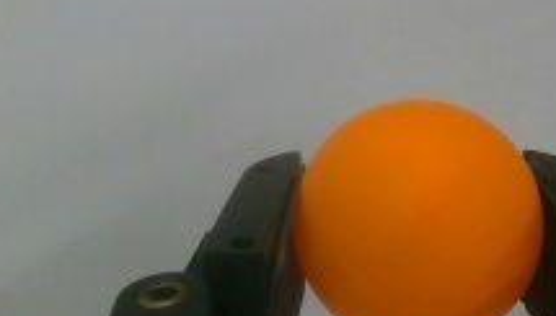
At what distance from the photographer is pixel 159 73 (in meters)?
0.220

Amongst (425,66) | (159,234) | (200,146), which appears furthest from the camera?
(425,66)

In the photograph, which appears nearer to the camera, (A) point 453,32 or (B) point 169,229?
(B) point 169,229

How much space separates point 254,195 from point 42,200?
0.121 metres

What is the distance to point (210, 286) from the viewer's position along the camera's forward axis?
7.3 cm

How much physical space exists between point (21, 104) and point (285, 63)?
0.095m

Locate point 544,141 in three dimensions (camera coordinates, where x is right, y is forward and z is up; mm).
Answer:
(105, 209, 7)

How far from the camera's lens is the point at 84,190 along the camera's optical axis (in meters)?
0.189

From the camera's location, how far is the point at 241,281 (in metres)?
0.072

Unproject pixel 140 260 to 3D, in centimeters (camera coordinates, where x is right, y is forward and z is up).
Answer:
(-4.0, 17.5, -3.1)

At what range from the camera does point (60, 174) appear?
0.192m

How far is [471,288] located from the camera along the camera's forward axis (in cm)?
7.1

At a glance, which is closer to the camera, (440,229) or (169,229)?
(440,229)

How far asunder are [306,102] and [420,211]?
5.96 inches

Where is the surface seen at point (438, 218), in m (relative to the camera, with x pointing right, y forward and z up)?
(0.019, 0.066, -0.007)

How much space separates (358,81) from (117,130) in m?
0.091

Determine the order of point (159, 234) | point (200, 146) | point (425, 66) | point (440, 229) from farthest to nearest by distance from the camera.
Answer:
point (425, 66)
point (200, 146)
point (159, 234)
point (440, 229)

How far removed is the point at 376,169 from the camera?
68mm

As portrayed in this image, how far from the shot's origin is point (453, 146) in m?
0.069

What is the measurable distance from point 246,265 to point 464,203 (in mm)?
28

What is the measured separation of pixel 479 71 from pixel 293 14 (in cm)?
8.3

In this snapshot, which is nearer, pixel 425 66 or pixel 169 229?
pixel 169 229

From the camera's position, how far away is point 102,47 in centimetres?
22.6
